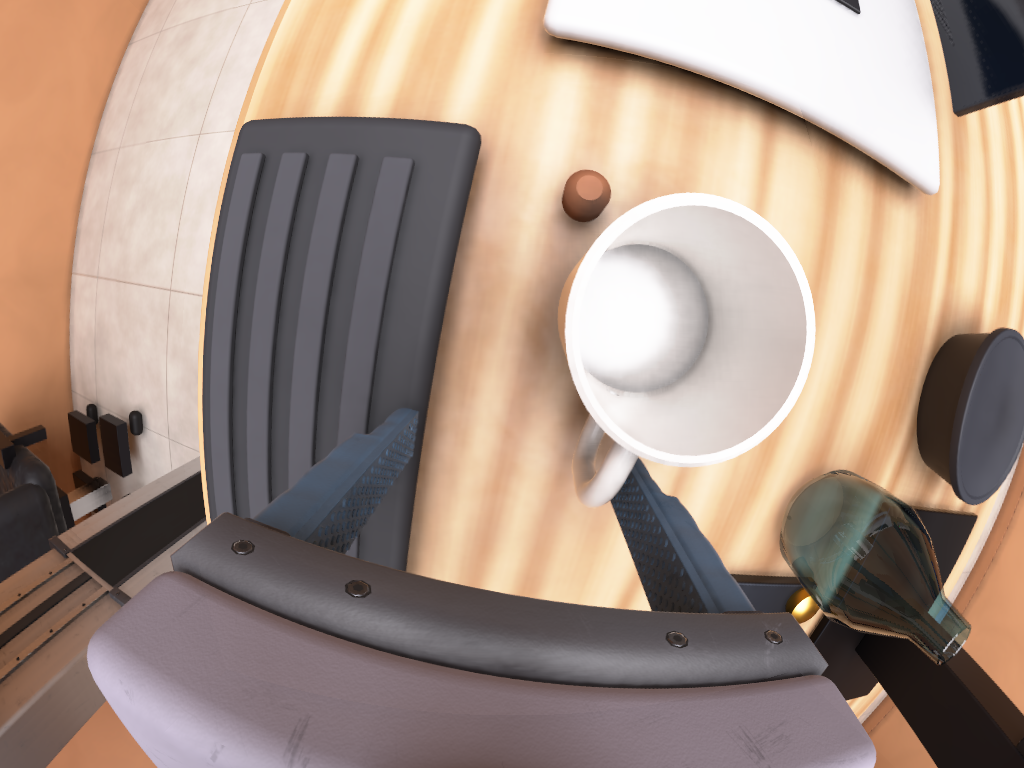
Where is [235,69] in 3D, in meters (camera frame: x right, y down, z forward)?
(-0.848, -0.965, 0.839)

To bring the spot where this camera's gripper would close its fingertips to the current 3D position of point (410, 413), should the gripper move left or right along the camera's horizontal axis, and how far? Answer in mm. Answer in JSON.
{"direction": "left", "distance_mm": 50}

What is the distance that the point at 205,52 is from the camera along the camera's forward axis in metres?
0.822

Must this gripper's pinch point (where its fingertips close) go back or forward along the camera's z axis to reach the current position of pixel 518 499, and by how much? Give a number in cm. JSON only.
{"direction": "forward", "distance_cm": 3.6}

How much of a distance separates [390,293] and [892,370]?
32.5 centimetres

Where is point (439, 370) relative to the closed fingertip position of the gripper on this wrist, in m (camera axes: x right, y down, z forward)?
(-0.042, -0.042, 0.023)

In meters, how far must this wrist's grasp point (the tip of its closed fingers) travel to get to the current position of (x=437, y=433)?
0.054

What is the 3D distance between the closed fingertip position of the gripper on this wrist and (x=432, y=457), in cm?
5.9

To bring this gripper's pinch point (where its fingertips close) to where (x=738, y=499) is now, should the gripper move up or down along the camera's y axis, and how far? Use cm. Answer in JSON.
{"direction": "down", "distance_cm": 3.8}

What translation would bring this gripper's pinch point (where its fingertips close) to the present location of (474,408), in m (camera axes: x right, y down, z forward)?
(-0.023, -0.021, 0.026)

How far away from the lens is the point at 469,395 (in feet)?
0.755

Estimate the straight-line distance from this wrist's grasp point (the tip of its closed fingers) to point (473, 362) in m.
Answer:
0.056

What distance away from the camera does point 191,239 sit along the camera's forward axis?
955mm

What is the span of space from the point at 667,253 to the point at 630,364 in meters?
0.062

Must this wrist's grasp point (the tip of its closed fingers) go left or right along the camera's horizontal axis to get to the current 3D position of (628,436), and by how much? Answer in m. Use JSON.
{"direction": "right", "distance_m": 0.036}

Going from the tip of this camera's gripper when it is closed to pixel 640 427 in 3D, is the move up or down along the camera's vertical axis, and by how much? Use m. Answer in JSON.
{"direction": "up", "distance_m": 0.018}

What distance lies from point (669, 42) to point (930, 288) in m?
0.252

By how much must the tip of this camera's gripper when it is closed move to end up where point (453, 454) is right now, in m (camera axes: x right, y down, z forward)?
(-0.035, 0.005, 0.033)

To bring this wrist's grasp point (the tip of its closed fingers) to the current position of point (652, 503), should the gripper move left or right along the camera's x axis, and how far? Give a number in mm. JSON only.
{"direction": "right", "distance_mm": 52}

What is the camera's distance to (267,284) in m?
0.188
